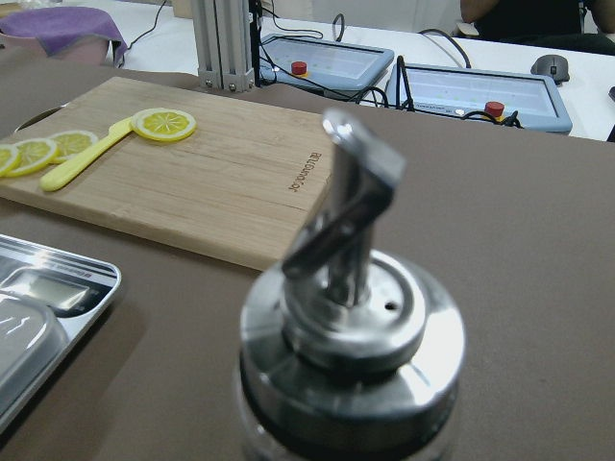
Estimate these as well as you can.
Where along the depth axis is the spot at pixel (254, 174), counting from the camera in mm? Just the number.
=> 412
How far into the scene is the spot at pixel (60, 18), counting from the camera in mm? Just the number.
=> 874
Find the distance between the spot at pixel (404, 344) and the camera. Use mm. Just the number.
=> 90
790 mm — is the spot at pixel (505, 249) closer than that to the camera?
=> Yes
Quick one: the spot at pixel (28, 106) nearer the lens than the spot at pixel (292, 50)?
=> Yes
In this picture, how far from the camera is the spot at pixel (332, 405) in mm? Just the number.
=> 88
